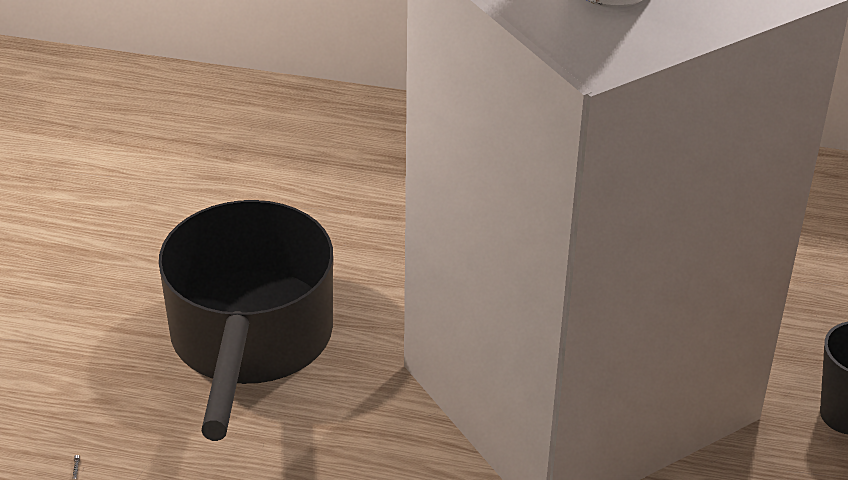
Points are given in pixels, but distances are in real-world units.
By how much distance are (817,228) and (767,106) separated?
21.15 inches

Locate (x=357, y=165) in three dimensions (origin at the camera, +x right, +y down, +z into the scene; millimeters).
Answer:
(-76, -85, 1848)

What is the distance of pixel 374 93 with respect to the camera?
1.96 metres

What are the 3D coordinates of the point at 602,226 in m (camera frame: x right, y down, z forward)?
(0.137, -0.010, 1.243)

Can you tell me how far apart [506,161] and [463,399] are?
1.027 ft

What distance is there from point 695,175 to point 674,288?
118mm

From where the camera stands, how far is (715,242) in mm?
1341

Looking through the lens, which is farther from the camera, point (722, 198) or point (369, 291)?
point (369, 291)

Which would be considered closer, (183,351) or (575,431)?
(575,431)

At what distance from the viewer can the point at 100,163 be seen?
6.050 ft

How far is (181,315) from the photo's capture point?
5.100 feet

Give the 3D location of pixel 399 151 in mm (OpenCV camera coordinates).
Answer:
(-28, -102, 1869)

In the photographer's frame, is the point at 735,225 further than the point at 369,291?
No

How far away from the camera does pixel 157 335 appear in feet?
5.36

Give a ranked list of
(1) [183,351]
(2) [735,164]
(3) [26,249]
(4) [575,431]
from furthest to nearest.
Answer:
(3) [26,249] → (1) [183,351] → (4) [575,431] → (2) [735,164]

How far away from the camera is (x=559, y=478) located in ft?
4.66

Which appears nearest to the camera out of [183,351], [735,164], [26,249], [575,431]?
[735,164]

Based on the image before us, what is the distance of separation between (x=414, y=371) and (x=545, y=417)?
0.790 ft

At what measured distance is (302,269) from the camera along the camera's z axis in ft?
5.52

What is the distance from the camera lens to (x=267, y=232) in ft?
5.48

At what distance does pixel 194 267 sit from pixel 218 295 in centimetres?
3.8

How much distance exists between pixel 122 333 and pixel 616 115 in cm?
66.4

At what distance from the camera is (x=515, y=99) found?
1233 millimetres
